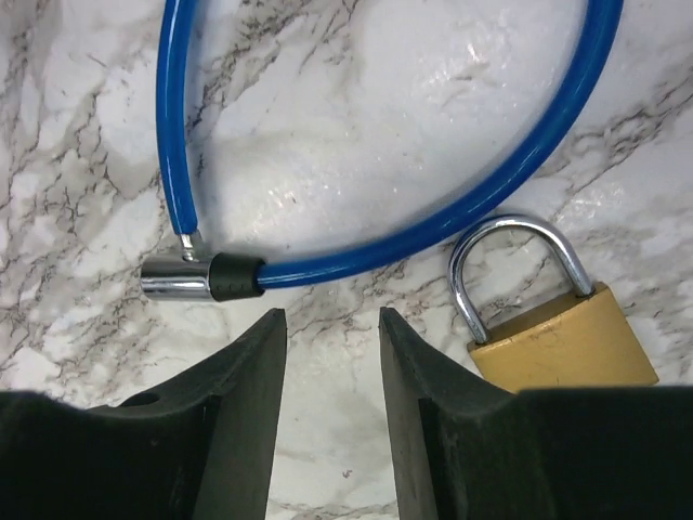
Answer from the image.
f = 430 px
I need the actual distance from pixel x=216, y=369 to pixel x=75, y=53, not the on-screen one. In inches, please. approx 8.0 in
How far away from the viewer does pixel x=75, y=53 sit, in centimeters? I'd say 20.9 cm.
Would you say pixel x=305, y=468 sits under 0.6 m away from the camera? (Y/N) Y
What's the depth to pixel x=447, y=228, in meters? I'd estimate 0.185 m.
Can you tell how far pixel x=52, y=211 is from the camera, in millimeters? Close to 237 mm.
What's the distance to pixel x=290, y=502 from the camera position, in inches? 10.3 in from the camera.
